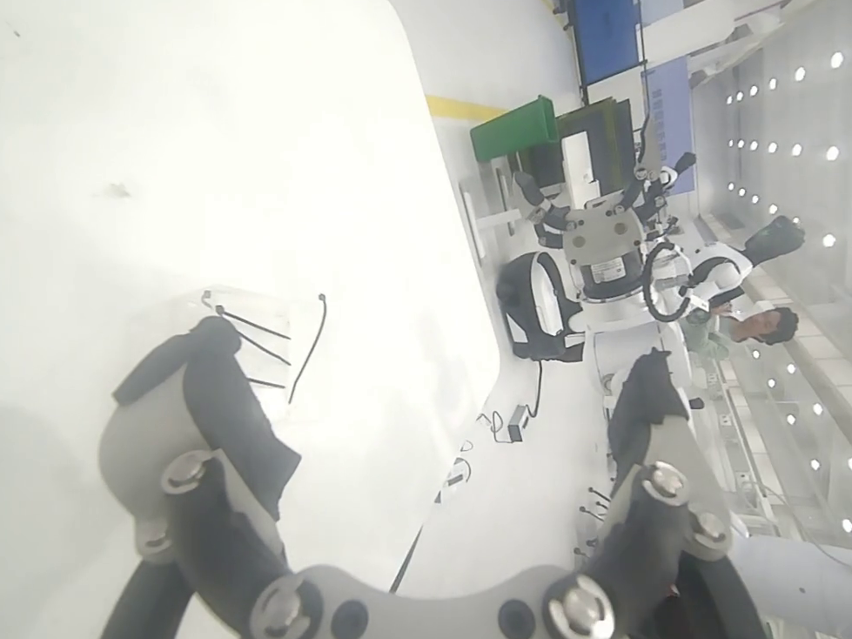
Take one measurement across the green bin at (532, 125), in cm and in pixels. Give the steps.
Physical span ~ 50.9 cm
Edge pixels: (471, 140), (554, 117)
Span in the image = sqrt((554 - 471)**2 + (140 - 117)**2) = 86 px
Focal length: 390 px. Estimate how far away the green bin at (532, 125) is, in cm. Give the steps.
Distance from the camera = focal length * physical span / span in the image = 390 * 50.9 / 86 = 230.8 cm
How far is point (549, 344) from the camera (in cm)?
252.9
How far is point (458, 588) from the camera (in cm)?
182.3
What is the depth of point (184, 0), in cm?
28.7
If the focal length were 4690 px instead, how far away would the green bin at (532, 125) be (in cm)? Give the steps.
Distance from the camera = focal length * physical span / span in the image = 4690 * 50.9 / 86 = 2775.8 cm
